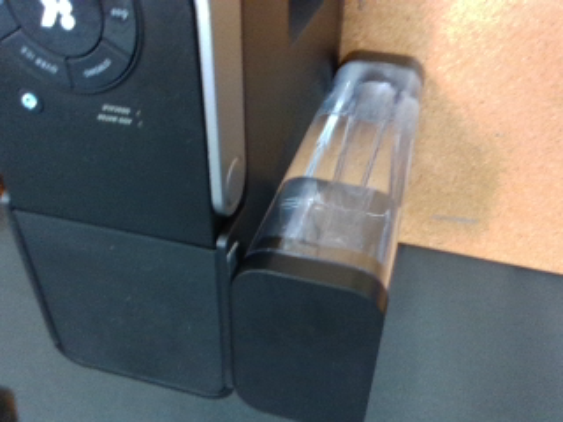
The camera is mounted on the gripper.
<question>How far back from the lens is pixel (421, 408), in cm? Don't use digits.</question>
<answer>forty-five centimetres</answer>
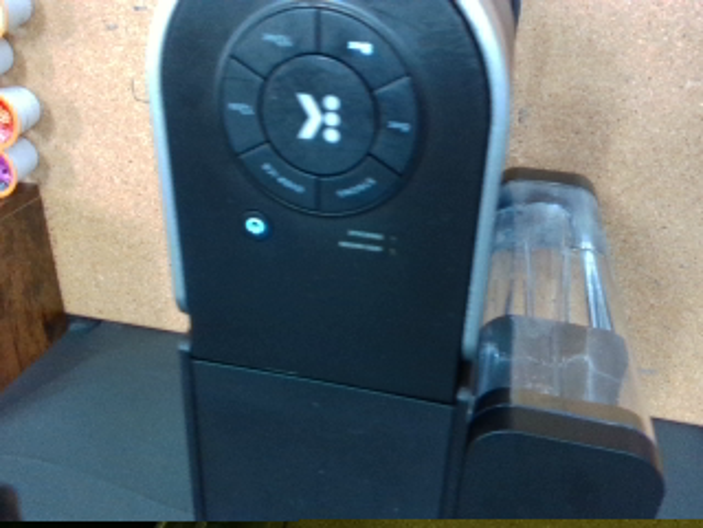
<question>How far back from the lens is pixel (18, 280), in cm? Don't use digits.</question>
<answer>sixty-two centimetres</answer>
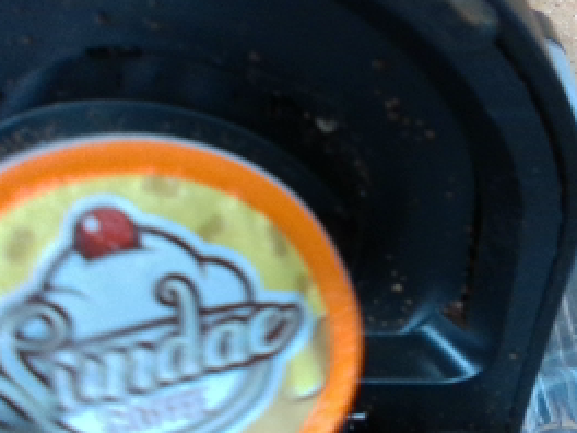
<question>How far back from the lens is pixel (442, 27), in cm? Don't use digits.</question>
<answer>seven centimetres</answer>
